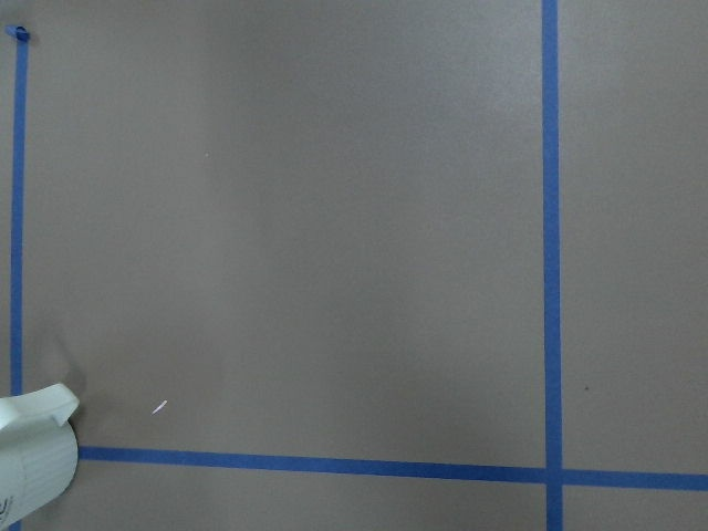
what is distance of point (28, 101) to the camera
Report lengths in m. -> About 0.403 m.
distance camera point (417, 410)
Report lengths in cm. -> About 34.7 cm.
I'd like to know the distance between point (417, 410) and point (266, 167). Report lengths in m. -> About 0.202 m.
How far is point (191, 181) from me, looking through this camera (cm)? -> About 37.9 cm.
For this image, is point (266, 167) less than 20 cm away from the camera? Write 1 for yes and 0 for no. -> 0
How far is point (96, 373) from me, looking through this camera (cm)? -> About 38.4 cm.
